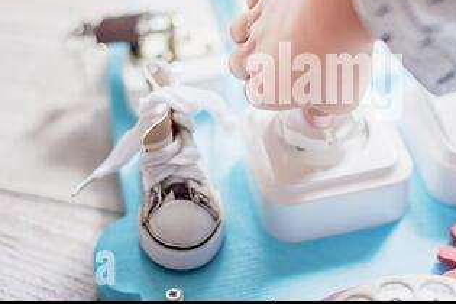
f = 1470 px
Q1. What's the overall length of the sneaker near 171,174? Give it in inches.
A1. 3.4in

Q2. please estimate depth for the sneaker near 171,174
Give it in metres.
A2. 0.610m

